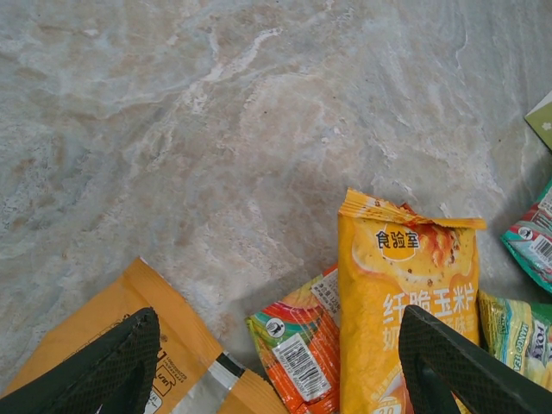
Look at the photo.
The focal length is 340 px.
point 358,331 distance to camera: 18.0 cm.
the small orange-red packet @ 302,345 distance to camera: 19.4 cm.
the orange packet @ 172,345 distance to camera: 17.6 cm.
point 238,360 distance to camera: 20.3 cm.
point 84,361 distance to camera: 6.5 cm.
